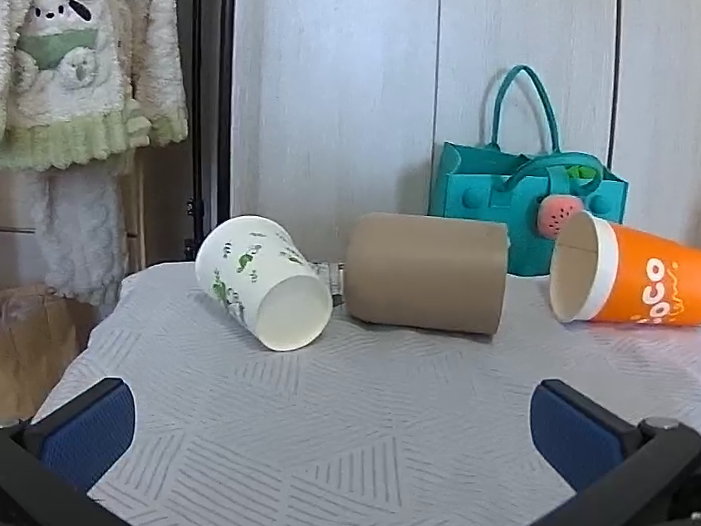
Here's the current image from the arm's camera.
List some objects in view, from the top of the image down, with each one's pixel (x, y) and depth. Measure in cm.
- teal handbag: [487, 184], 85.5 cm
- white paper cup: [252, 266], 37.9 cm
- brown cylinder: [424, 272], 38.9 cm

